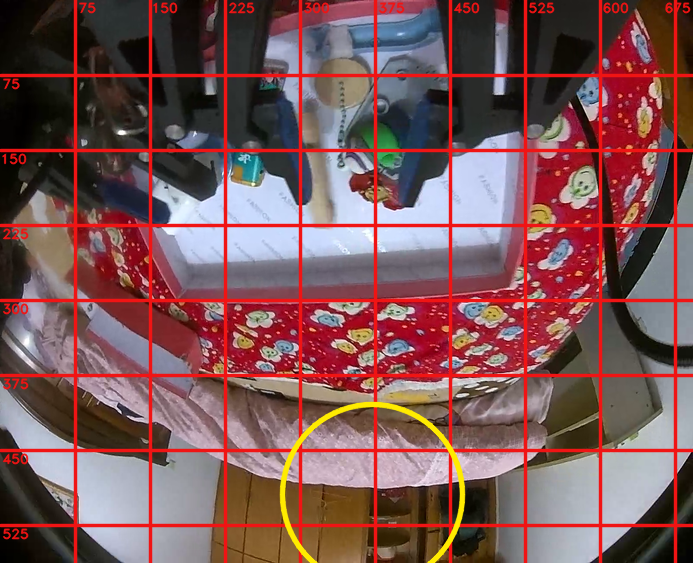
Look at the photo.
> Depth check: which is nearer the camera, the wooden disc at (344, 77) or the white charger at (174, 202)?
the wooden disc
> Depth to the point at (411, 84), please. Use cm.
11.9 cm
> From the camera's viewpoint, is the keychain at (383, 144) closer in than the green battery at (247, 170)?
yes
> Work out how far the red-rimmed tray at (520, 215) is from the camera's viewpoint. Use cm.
13.8 cm
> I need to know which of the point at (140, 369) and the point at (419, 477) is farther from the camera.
the point at (419, 477)
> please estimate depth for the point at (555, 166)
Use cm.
13.5 cm
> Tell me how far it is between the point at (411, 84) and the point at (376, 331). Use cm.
24.3 cm
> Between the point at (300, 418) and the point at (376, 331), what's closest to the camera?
the point at (376, 331)
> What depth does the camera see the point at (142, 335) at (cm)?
27.1 cm
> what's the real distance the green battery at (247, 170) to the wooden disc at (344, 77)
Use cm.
8.4 cm
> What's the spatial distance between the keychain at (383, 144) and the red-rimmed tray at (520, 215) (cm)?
9.2 cm
